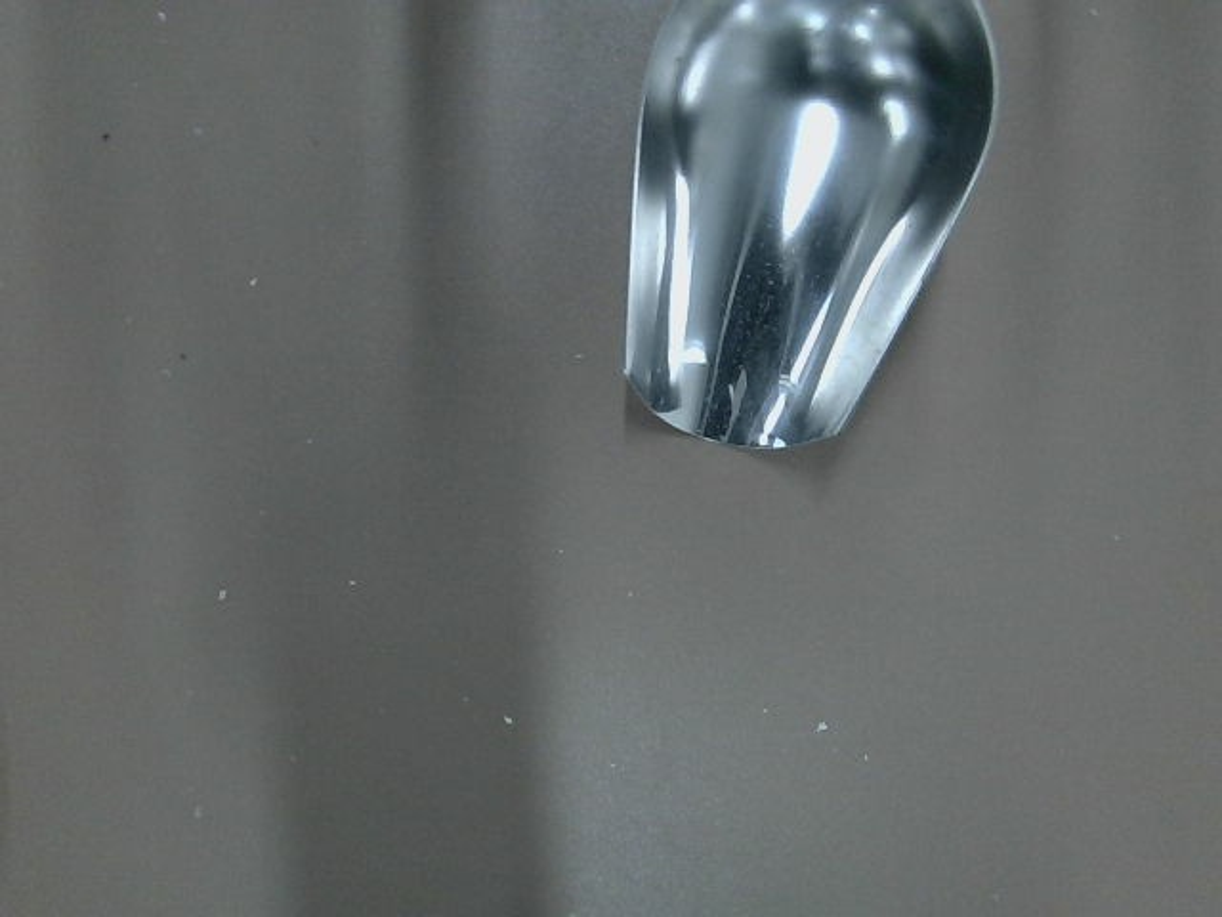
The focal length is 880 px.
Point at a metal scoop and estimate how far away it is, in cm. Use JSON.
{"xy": [816, 128], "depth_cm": 25.4}
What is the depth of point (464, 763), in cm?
28.8
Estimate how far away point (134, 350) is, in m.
0.287
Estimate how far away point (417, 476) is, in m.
0.286
